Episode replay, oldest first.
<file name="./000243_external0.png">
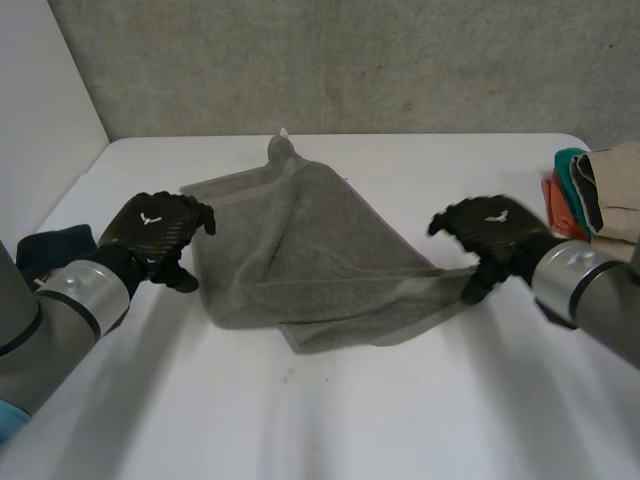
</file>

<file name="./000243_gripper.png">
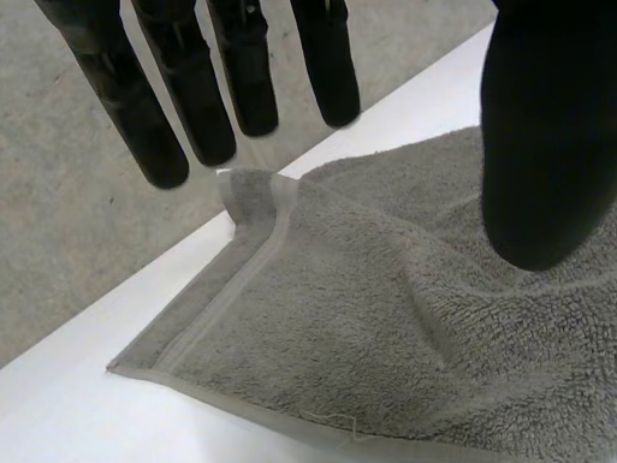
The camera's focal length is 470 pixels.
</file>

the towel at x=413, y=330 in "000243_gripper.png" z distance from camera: 10.8 in
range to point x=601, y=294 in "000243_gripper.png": 8.3 in
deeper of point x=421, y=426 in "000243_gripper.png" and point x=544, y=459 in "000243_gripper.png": point x=421, y=426 in "000243_gripper.png"
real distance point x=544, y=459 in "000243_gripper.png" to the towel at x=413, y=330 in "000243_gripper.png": 4.2 in
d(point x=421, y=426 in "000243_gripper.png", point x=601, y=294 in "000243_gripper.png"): 4.0 in
